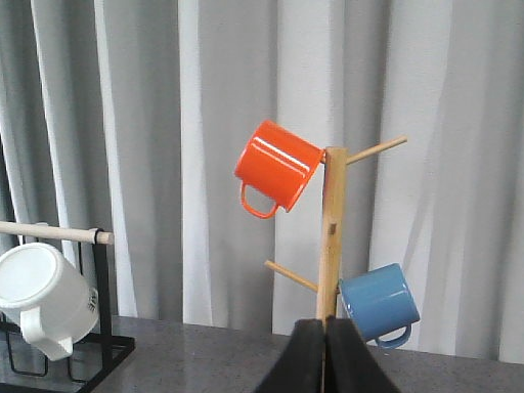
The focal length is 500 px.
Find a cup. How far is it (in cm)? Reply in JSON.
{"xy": [278, 163], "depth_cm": 48.6}
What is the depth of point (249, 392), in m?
0.59
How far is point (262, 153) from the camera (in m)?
0.49
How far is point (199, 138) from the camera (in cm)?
66.4
